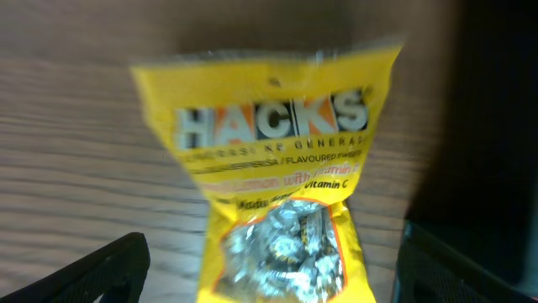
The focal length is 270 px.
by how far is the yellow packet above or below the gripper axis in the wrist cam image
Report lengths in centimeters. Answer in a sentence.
The gripper-frame vertical offset from the gripper line to the yellow packet comes out to 3.1 cm up.

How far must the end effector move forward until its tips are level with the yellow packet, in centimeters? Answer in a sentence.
Moving straight along its axis, the tool tip reaches the level of the yellow packet after 4.6 cm.

